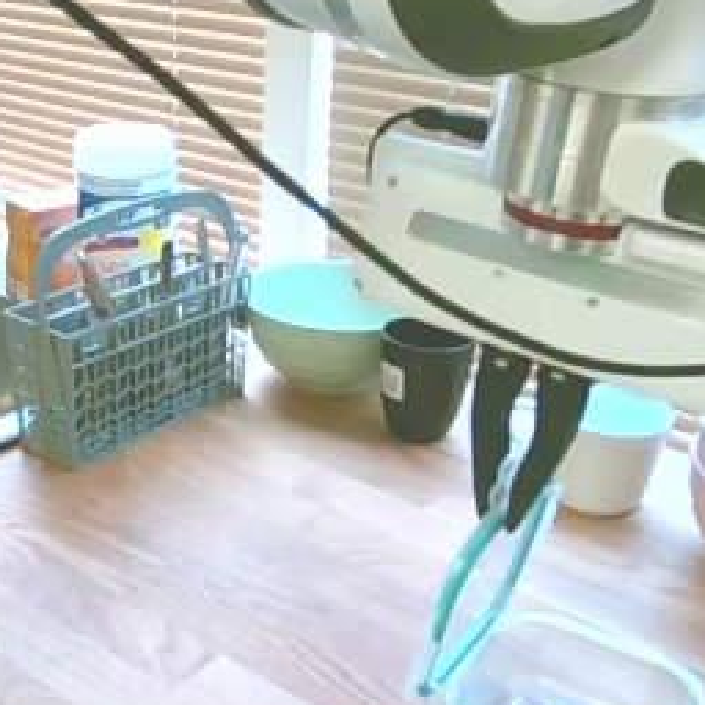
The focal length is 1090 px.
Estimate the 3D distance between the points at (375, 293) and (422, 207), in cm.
5.0
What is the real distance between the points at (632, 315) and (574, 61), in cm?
10.9
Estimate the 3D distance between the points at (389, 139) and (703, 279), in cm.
15.9
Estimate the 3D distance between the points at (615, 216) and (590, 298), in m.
0.038
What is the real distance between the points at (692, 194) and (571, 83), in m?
0.062
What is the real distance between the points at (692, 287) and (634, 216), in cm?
3.7
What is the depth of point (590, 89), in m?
0.409
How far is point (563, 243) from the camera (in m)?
0.467
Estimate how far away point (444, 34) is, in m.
0.358
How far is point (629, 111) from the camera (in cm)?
40.8
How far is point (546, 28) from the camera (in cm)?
35.6
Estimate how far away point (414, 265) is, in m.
0.515
